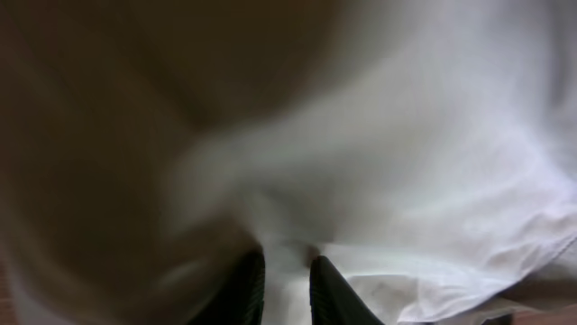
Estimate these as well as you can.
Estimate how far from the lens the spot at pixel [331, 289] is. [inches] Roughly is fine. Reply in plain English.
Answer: The estimated depth of the spot at pixel [331, 289] from the camera is 3 inches.
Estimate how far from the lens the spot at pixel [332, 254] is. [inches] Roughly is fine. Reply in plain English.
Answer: The estimated depth of the spot at pixel [332, 254] from the camera is 4 inches.
